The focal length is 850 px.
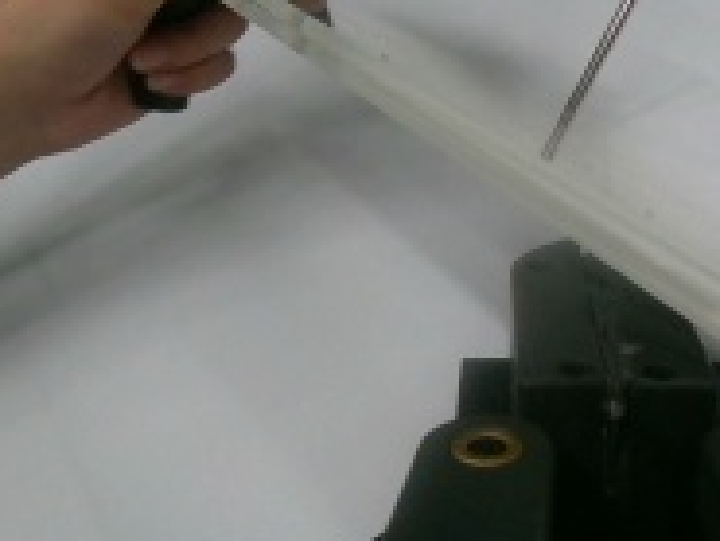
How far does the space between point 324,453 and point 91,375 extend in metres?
0.11

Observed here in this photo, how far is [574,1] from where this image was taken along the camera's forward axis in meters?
0.46

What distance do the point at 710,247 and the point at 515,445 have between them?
264 mm

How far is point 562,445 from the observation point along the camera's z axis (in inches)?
3.07

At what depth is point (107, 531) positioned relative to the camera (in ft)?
0.98

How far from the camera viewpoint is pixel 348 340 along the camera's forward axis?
32.7cm

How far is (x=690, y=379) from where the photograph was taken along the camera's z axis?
75mm

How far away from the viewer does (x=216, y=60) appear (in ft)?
1.15

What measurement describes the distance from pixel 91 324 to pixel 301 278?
0.09 m

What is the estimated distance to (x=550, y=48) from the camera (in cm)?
43.4

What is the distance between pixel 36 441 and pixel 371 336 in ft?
0.42

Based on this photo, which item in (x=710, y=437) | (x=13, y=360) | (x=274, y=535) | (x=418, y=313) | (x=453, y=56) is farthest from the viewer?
(x=453, y=56)

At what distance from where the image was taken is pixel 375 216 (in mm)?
374

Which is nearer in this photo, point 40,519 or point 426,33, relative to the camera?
point 40,519

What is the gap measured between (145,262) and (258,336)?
0.268 feet

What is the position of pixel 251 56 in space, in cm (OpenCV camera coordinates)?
(-6.1, -12.5, 51.1)

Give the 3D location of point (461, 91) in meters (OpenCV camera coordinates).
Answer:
(0.052, -0.091, 0.428)

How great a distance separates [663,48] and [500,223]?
14.4 cm

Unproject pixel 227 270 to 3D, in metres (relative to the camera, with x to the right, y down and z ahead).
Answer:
(-0.054, 0.000, 0.375)

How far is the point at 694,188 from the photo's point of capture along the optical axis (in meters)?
0.33

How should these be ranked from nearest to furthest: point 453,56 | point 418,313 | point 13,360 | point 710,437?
point 710,437 < point 418,313 < point 13,360 < point 453,56

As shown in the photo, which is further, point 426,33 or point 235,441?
point 426,33

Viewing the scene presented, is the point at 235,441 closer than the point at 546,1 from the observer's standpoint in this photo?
Yes
